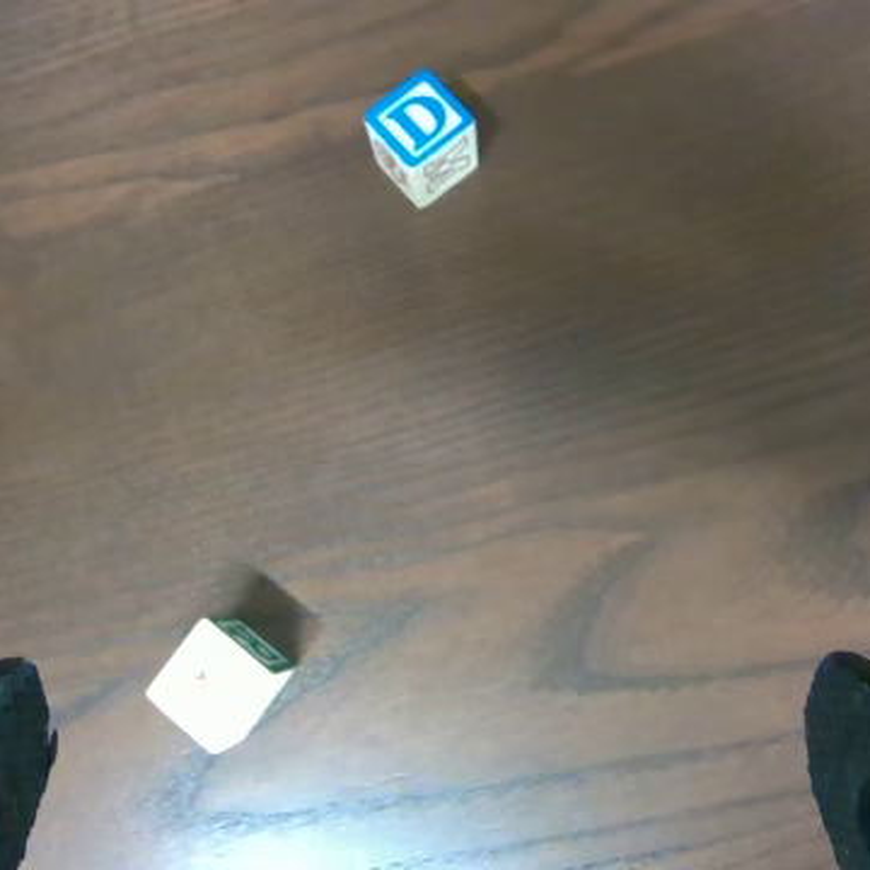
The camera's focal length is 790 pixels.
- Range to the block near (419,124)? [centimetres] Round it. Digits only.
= 28
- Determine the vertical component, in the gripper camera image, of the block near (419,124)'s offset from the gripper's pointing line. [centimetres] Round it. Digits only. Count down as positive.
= -6
